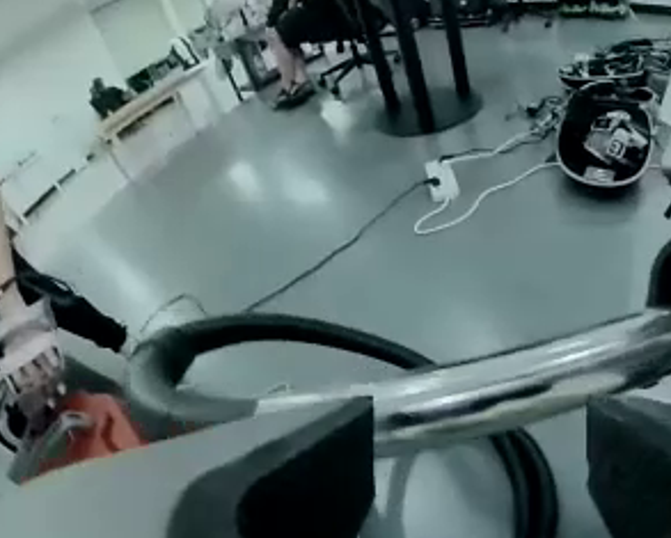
Of the pair the surface at (x=619, y=88) and the surface at (x=383, y=65), the one farther out is the surface at (x=383, y=65).
For the surface at (x=195, y=314) versus the surface at (x=580, y=257), closer to the camera is the surface at (x=580, y=257).
The surface at (x=548, y=131) lies at roughly 1.15 m from the camera.
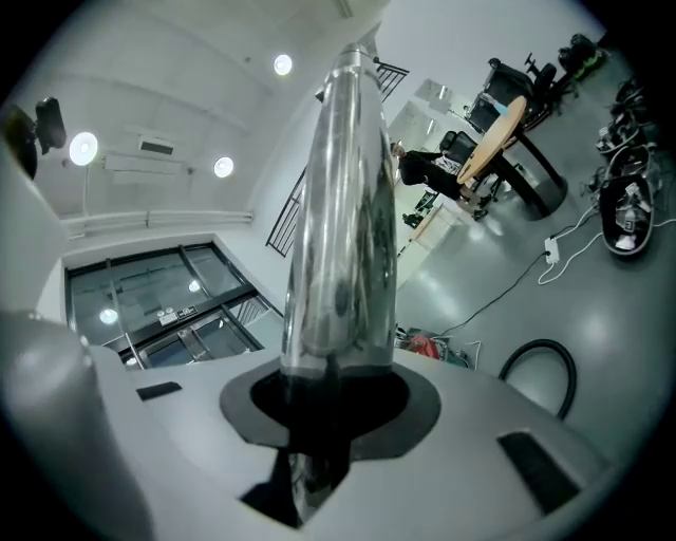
Of the pair the surface at (x=262, y=304) and the surface at (x=432, y=312), the one farther out is the surface at (x=262, y=304).
The surface at (x=244, y=176) lies at roughly 4.37 m from the camera.
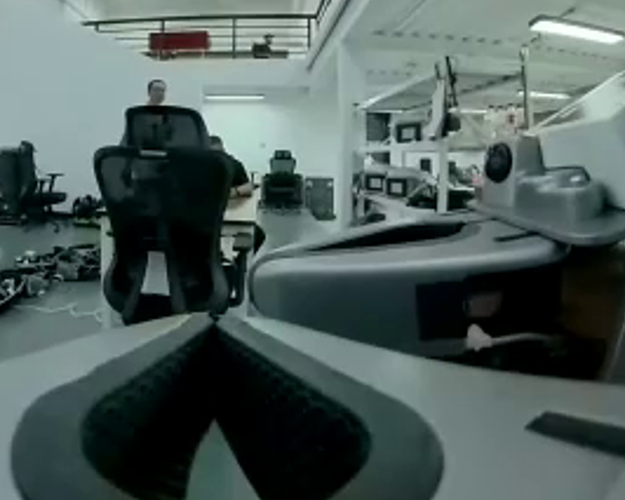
Of the pair the surface at (x=163, y=144) and the surface at (x=1, y=266), the one farther out is the surface at (x=1, y=266).
The surface at (x=386, y=10) lies at roughly 2.80 m from the camera.
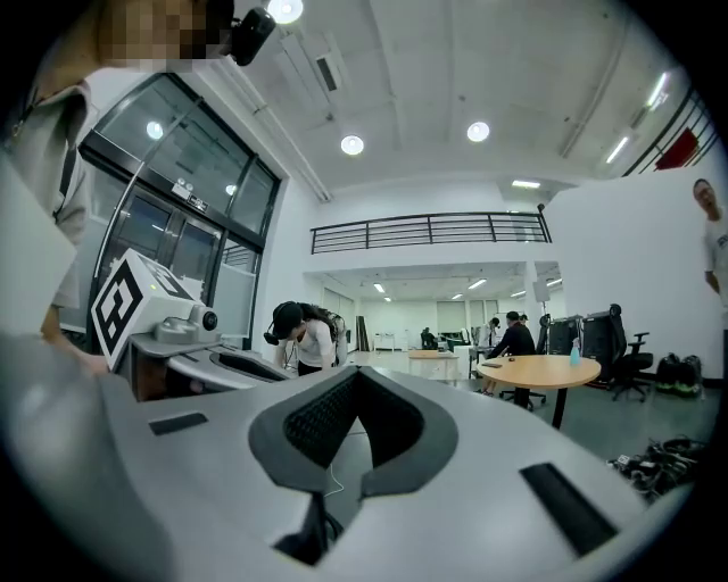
Of the pair the surface at (x=259, y=307) and the surface at (x=299, y=283), the one farther out is the surface at (x=299, y=283).
The surface at (x=370, y=267) lies at roughly 3.94 m from the camera.
